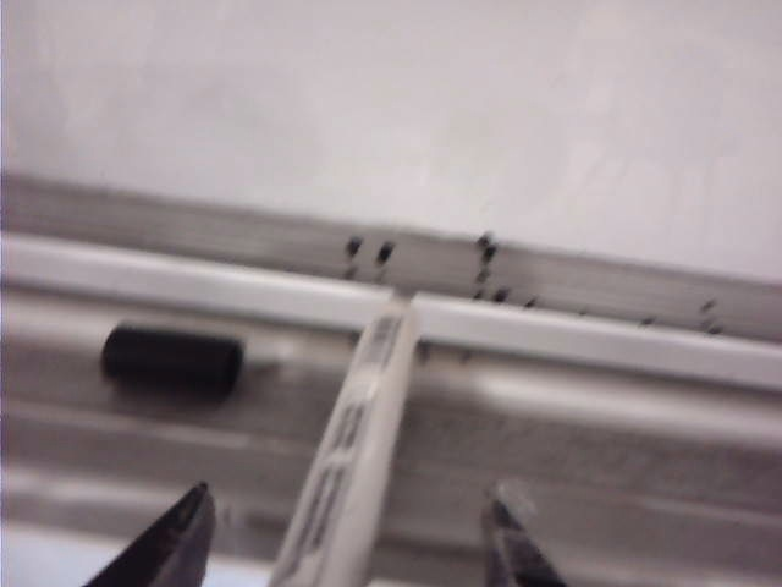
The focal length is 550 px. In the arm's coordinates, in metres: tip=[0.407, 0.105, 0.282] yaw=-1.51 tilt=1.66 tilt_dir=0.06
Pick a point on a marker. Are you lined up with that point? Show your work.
Marker: pixel (356, 454)
Going straight down, the gripper lands at: (346, 508)
Offset right in the image ~ 0.001 m
Offset up in the image ~ 0.012 m
Image right, in the arm's axes = (cos(yaw), sin(yaw)) = (cos(-1.51), sin(-1.51)) = (0.061, -0.998)
Image up, in the arm's axes = (-sin(yaw), cos(yaw)) = (0.998, 0.061)
Move = offset right * image right + offset up * image up = 0.001 * (0.061, -0.998) + 0.012 * (0.998, 0.061) = (0.012, 0.000) m
Goal = tip + move = (0.407, 0.105) + (0.012, 0.000) = (0.419, 0.105) m
Length of the move = sqrt(0.012**2 + 0.000**2) = 0.012 m
Lined up (within 0.02 m)? 0.012 < 0.02, so yes
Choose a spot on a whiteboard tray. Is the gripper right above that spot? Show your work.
Whiteboard tray: pixel (635, 405)
Going straight down, the gripper lands at: (346, 508)
Offset right in the image ~ 0.076 m
Offset up in the image ~ 0.059 m
Image right, in the arm's axes = (cos(yaw), sin(yaw)) = (cos(-1.51), sin(-1.51)) = (0.061, -0.998)
Image up, in the arm's axes = (-sin(yaw), cos(yaw)) = (0.998, 0.061)
Move = offset right * image right + offset up * image up = 0.076 * (0.061, -0.998) + 0.059 * (0.998, 0.061) = (0.064, -0.072) m
Goal = tip + move = (0.407, 0.105) + (0.064, -0.072) = (0.471, 0.033) m
Length of the move = sqrt(0.064**2 + (-0.072)**2) = 0.096 m
Lined up (within 0.02 m)? 0.096 >= 0.02, so no
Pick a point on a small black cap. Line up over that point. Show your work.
Small black cap: pixel (172, 357)
Going straight down, the gripper lands at: (346, 508)
Offset right in the image ~ -0.050 m
Offset up in the image ~ 0.051 m
Image right, in the arm's axes = (cos(yaw), sin(yaw)) = (cos(-1.51), sin(-1.51)) = (0.061, -0.998)
Image up, in the arm's axes = (-sin(yaw), cos(yaw)) = (0.998, 0.061)
Move = offset right * image right + offset up * image up = -0.050 * (0.061, -0.998) + 0.051 * (0.998, 0.061) = (0.048, 0.053) m
Goal = tip + move = (0.407, 0.105) + (0.048, 0.053) = (0.455, 0.158) m
Length of the move = sqrt(0.048**2 + 0.053**2) = 0.072 m
Lined up to begin with (within 0.02 m)? 0.072 >= 0.02, so no
